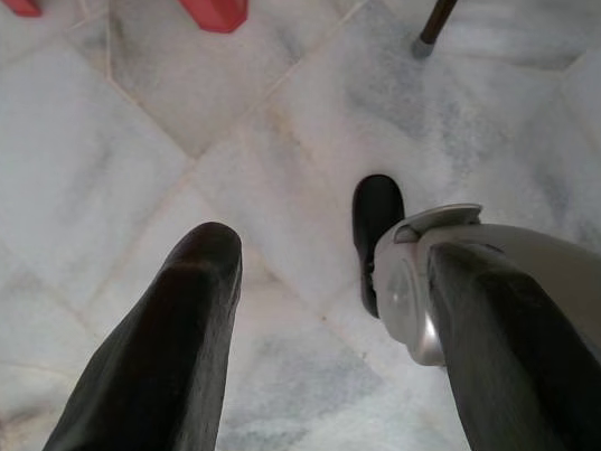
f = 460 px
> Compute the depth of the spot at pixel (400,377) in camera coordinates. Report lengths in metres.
0.646 metres
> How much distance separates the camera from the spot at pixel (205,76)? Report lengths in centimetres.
62.6 centimetres
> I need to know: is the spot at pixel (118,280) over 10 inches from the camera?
Yes
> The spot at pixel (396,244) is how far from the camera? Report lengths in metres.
0.322 metres
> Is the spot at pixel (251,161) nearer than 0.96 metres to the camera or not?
Yes
